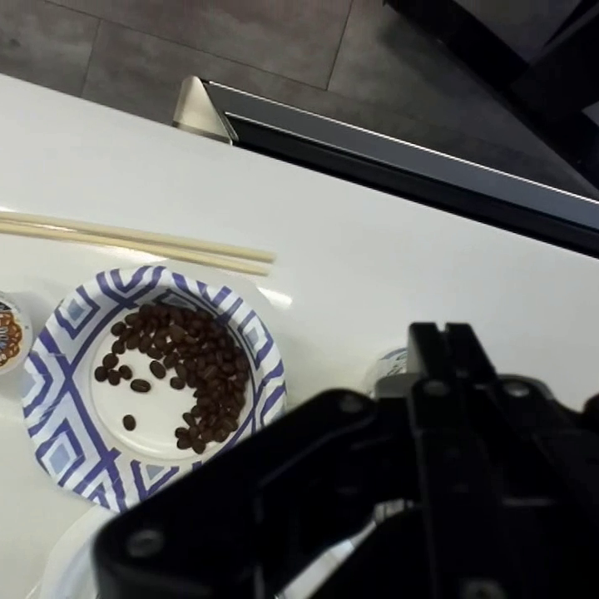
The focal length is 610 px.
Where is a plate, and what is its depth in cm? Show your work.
Location: (113, 464)
Endpoints: (33, 441), (250, 307)
Apparent size = √((250 - 33)² + (441 - 307)²) = 255 px
Real size ≈ 14.9 cm
Distance = focal length · real size / apparent size = 610 · 14.9 / 255 = 35.6 cm
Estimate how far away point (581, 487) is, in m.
0.09
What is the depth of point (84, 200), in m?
0.38
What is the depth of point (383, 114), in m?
1.19
